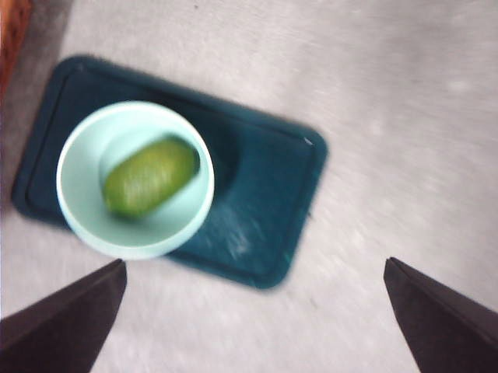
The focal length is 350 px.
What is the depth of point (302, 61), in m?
0.340
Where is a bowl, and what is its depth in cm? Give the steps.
Pixel: (77, 222)
Opposite edges: (56, 180), (214, 180)
Apparent size = 214 − 56 = 158 px
Real size ≈ 12.0 cm
Distance from the camera = focal length × real size / apparent size = 350 × 12.0 / 158 = 26.6 cm
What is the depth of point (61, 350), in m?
0.089
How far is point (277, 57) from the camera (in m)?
0.339
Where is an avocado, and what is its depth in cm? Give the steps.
Pixel: (149, 177)
Opposite edges: (107, 207), (190, 146)
Apparent size = √((190 − 107)² + (207 − 146)²) = 103 px
Real size ≈ 8.7 cm
Distance from the camera = focal length × real size / apparent size = 350 × 8.7 / 103 = 29.6 cm
